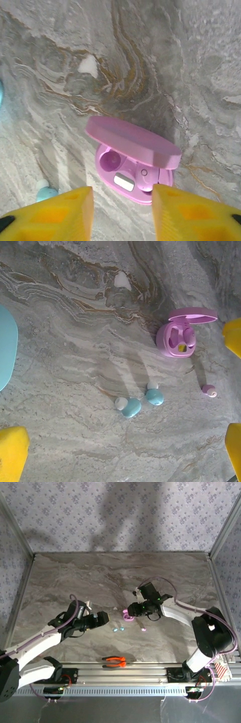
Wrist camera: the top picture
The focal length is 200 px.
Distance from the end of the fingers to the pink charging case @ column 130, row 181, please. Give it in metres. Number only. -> 0.042
